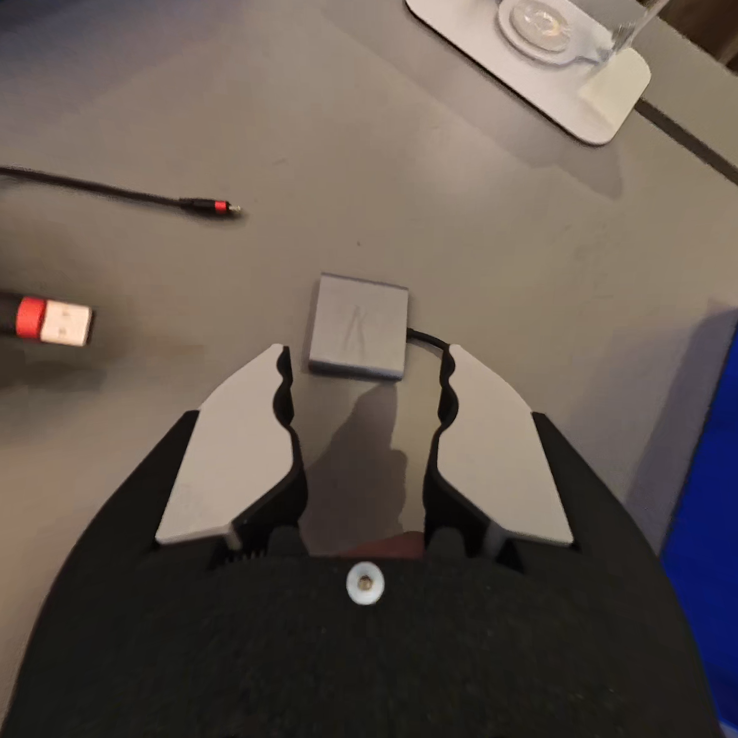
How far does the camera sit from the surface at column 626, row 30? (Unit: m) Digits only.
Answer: 0.274
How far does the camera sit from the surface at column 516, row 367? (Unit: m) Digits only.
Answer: 0.197
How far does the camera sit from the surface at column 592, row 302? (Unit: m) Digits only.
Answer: 0.224
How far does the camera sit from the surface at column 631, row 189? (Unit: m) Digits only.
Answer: 0.266
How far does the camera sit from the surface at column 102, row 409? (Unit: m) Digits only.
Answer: 0.147
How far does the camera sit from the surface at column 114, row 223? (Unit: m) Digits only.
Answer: 0.172
